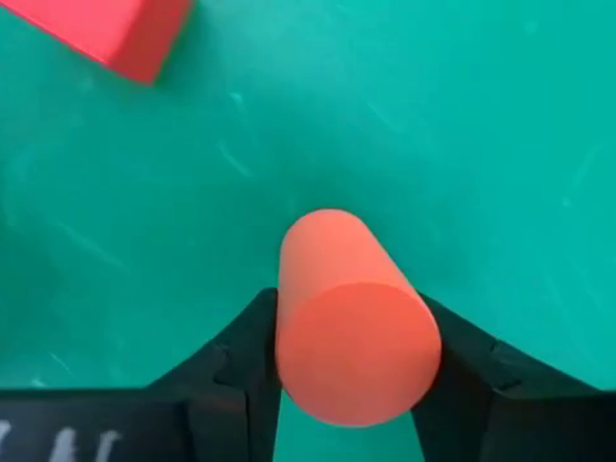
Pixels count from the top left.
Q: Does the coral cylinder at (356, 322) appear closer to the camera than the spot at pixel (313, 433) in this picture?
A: Yes
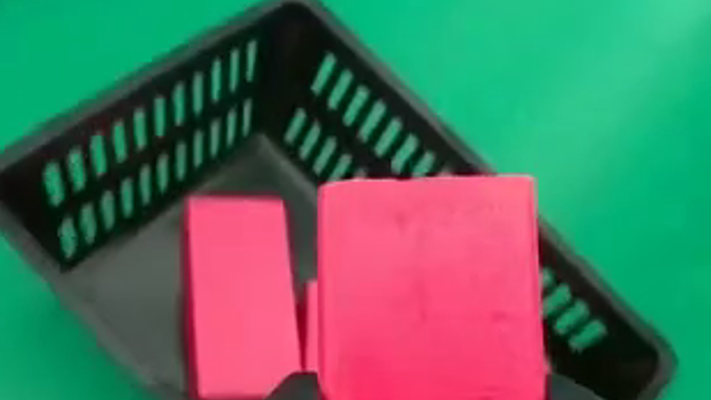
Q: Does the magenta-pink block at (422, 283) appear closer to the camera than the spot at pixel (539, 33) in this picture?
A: Yes
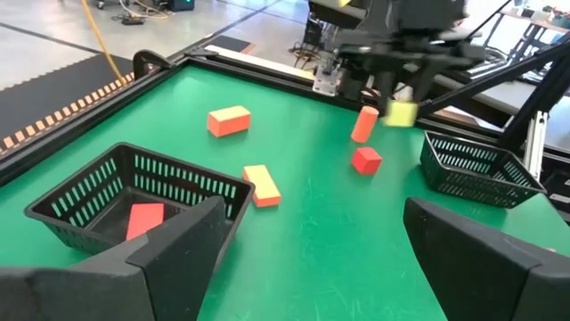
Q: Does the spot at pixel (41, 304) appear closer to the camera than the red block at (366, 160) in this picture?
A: Yes
